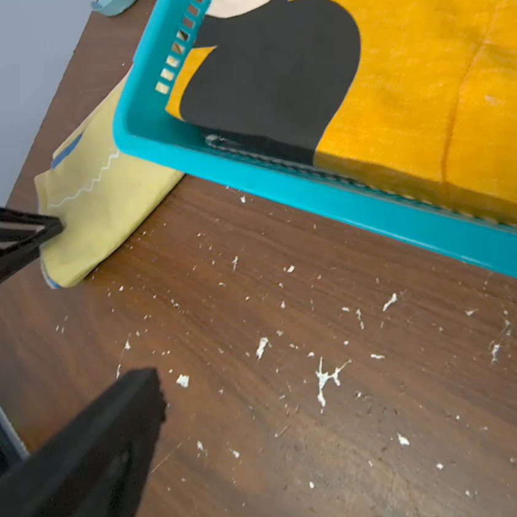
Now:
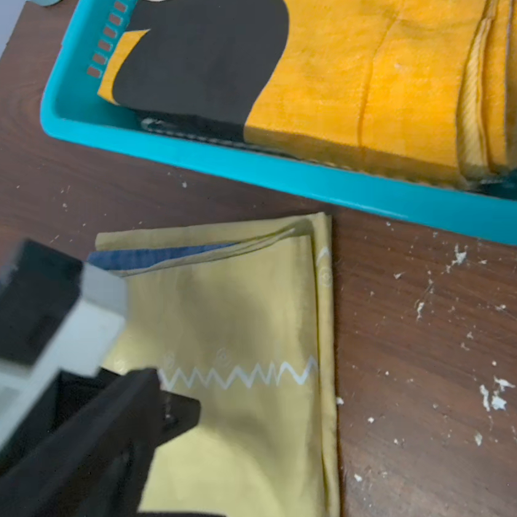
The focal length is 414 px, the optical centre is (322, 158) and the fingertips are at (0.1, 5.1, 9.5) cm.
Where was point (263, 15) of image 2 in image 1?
[333, 35]
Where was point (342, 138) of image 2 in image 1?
[424, 172]
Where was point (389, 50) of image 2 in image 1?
[477, 79]
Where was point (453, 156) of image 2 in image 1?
out of view
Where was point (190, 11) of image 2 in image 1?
[256, 29]
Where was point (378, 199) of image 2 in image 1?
[465, 245]
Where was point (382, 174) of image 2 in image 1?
[467, 214]
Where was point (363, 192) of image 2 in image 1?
[445, 235]
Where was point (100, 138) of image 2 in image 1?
[167, 156]
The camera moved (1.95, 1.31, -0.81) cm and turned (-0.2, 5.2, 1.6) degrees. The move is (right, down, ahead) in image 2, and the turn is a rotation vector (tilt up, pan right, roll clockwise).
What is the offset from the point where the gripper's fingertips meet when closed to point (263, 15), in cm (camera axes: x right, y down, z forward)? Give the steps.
Match in image 1: (333, 35)
Lens distortion: small
With the camera's turn undone = (333, 35) rotated by (0.2, -5.2, -1.6) degrees = (292, 33)
Disparity in x = 292 - 263 = 29 px
Pixels from centre = 292 - 322 = -30 px
Depth = (focal length × move right - pixels from centre × move ahead) / disparity = (414 × 1.95 - (-30) × (-0.81)) / 29 = (807.3 - 24.3) / 29 = 783 / 29 = 27.0 cm
Right of the camera ≈ -3.9 cm
Down from the camera ≈ -8.7 cm
From the fingertips = (right, down, depth) - fingertips = (-3.9, -8.7, 27.0) - (0.1, 5.1, 9.5) = (-4.0, -13.8, 17.5) cm
Between the fingers? no
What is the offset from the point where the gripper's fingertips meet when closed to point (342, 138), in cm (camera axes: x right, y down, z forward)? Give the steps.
Match in image 1: (424, 172)
Lens distortion: small
With the camera's turn undone = (424, 172) rotated by (0.2, -5.2, -1.6) degrees = (385, 168)
Disparity in x = 385 - 342 = 43 px
Pixels from centre = 385 - 322 = 63 px
Depth = (focal length × move right - pixels from centre × move ahead) / disparity = (414 × 1.95 - 63 × (-0.81)) / 43 = (807.3 - (-51.03)) / 43 = 858.33 / 43 = 20.0 cm
Right of the camera = (x - centre x) × depth / focal length = (342 - 322) × 20.0 / 414 = 1.0 cm
Down from the camera = (y - centre y) × depth / focal length = (138 - 158) × 20.0 / 414 = -1.0 cm
From the fingertips = (right, down, depth) - fingertips = (1.0, -1.0, 20.0) - (0.1, 5.1, 9.5) = (0.9, -6.1, 10.5) cm
Between the fingers? no
